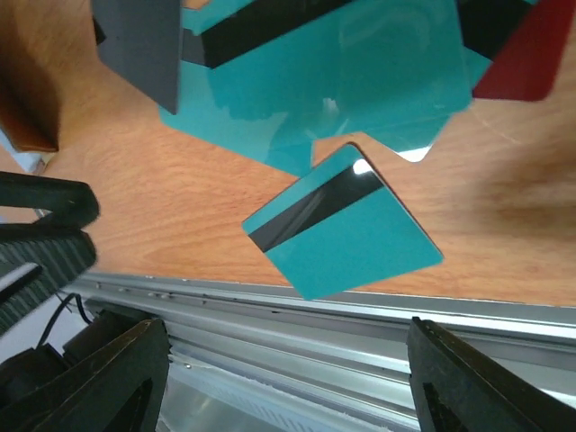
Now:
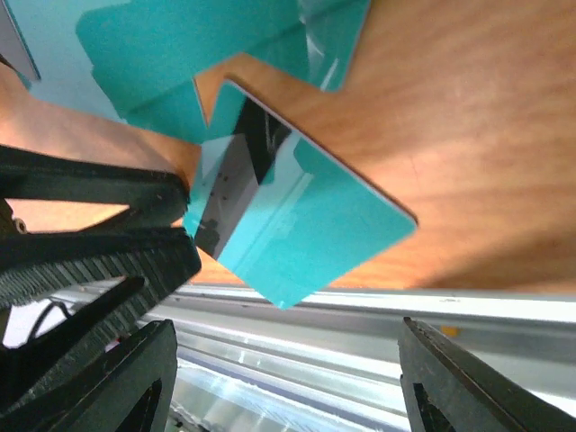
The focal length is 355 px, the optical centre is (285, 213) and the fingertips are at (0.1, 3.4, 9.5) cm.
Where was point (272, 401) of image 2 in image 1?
[280, 404]
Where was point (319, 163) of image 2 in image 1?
[387, 202]
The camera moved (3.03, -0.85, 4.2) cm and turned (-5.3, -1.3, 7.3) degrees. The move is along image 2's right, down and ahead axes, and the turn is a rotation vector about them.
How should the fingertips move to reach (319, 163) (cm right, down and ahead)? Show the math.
Same point in image 1: (387, 202)
Lens distortion: small
With the camera's turn undone = (387, 202) rotated by (5.3, 1.3, -7.3) degrees = (392, 155)
Disparity in x = 392 - 319 = 73 px
Pixels from centre = 392 - 285 = 107 px
Depth = (focal length * move right - pixels from centre * move ahead) / disparity = (355 * 3.03 - 107 * 4.2) / 73 = (1075.65 - 449.4) / 73 = 626.25 / 73 = 8.6 cm
Right of the camera = (x - centre x) * depth / focal length = (319 - 285) * 8.6 / 355 = 0.8 cm
Down from the camera = (y - centre y) * depth / focal length = (163 - 213) * 8.6 / 355 = -1.2 cm
From the fingertips = (right, down, depth) - fingertips = (0.8, -1.2, 8.6) - (0.1, 3.4, 9.5) = (0.7, -4.6, -0.9) cm
Is that point where the fingertips would close? no
